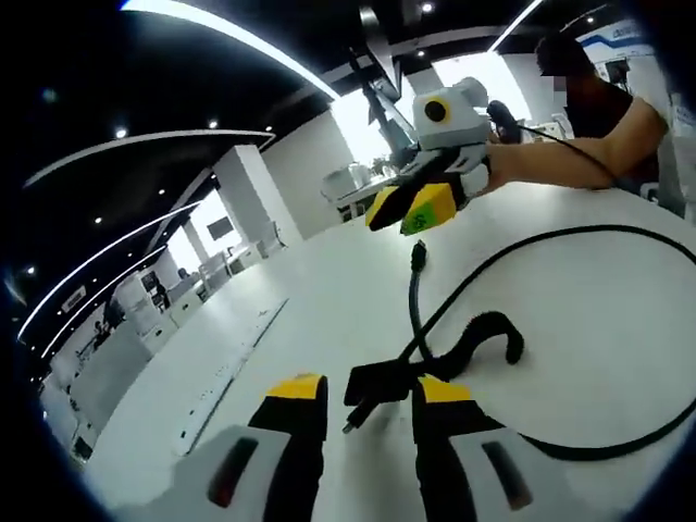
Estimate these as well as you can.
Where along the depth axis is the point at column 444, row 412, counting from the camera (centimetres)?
7.4 cm.
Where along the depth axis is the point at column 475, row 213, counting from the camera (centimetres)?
32.8 cm.
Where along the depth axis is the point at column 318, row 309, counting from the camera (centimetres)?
28.3 cm.
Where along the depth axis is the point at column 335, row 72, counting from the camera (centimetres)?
275.7 cm.
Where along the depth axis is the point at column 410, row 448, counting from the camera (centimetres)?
9.1 cm.
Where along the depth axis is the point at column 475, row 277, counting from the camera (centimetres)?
19.6 cm.
